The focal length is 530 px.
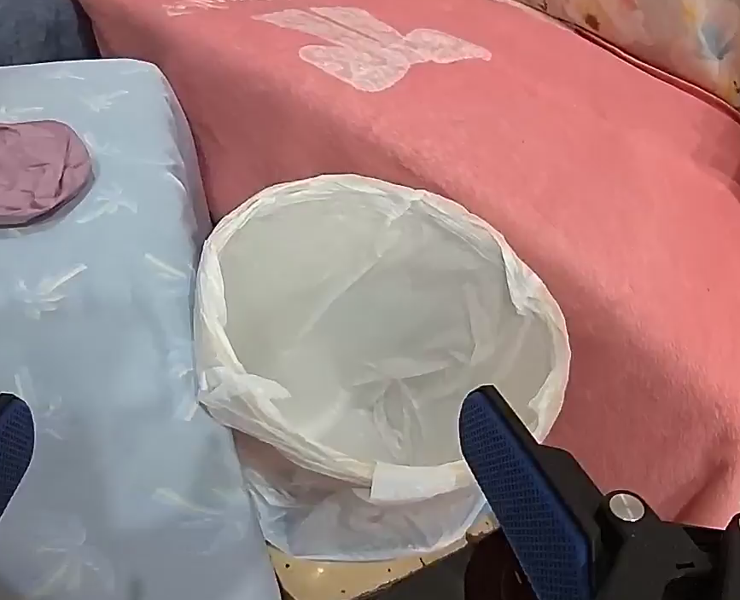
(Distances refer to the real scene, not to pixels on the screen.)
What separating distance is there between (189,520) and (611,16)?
100.9 cm

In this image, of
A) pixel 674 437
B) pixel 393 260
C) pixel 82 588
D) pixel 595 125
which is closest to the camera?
pixel 82 588

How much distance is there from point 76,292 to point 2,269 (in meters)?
0.059

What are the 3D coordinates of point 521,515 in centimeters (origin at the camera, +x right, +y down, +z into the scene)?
(3.1, 4.1, 9.4)

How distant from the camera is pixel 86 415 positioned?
0.240m

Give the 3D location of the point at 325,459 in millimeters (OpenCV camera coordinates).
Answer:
(-19, 77, 246)

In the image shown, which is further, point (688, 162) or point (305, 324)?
point (688, 162)

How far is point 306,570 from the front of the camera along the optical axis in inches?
17.32

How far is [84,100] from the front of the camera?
0.443 meters

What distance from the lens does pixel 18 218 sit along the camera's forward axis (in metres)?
0.301

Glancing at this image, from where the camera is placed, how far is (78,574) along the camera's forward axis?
18.6 cm

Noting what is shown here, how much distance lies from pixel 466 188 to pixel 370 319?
15.2 cm

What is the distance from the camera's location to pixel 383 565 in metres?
0.460

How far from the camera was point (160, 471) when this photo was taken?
23.3 cm

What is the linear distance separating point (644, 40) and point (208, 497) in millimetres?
983

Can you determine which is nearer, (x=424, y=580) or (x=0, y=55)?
(x=0, y=55)

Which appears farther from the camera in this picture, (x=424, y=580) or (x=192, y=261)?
(x=424, y=580)

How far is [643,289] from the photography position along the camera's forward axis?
372mm

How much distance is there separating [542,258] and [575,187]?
102 mm

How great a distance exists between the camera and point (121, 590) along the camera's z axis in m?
0.188

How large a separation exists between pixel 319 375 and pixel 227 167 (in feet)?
0.839

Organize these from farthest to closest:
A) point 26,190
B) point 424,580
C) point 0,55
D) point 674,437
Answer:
1. point 424,580
2. point 0,55
3. point 674,437
4. point 26,190

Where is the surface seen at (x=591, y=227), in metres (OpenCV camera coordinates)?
(0.185, -0.055, 0.408)
